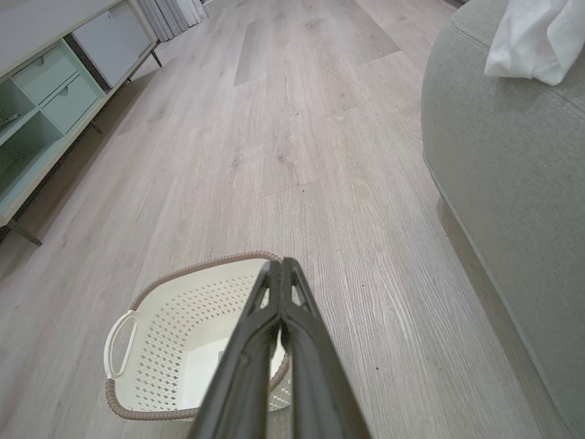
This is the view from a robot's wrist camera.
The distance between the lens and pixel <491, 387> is 41.5 centimeters.
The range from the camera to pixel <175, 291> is 55.6 centimeters.
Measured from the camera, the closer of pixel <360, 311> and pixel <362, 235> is pixel <360, 311>.
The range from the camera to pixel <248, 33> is 223.3 centimeters.
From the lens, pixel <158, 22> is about 311.4 centimeters away.
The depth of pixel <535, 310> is 29.3 centimeters.
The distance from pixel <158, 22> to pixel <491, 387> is 394.1 centimeters.
